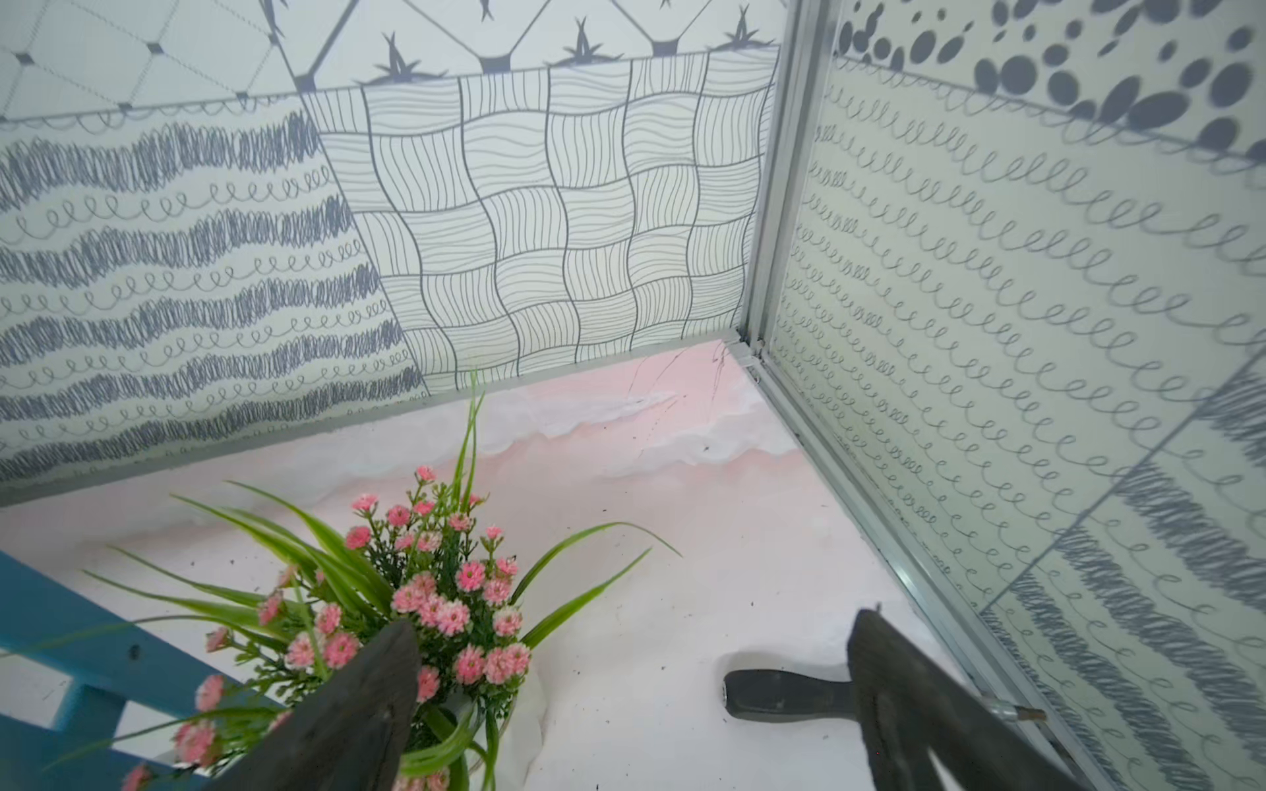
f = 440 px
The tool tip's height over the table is 216 mm.
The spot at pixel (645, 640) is 0 mm above the table.
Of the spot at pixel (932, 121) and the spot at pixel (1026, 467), the spot at pixel (1026, 467) is lower.
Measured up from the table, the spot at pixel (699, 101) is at 226 mm.
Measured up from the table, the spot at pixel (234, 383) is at 49 mm.
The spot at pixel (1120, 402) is 149 mm above the table.
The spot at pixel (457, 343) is 43 mm above the table.
